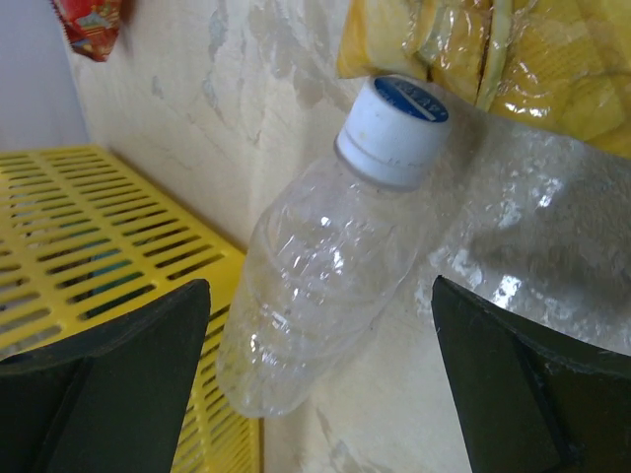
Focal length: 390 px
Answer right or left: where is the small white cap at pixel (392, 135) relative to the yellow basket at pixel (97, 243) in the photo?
right

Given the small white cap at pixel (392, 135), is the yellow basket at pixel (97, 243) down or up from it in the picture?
down

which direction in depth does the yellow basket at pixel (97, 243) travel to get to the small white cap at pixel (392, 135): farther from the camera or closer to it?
closer

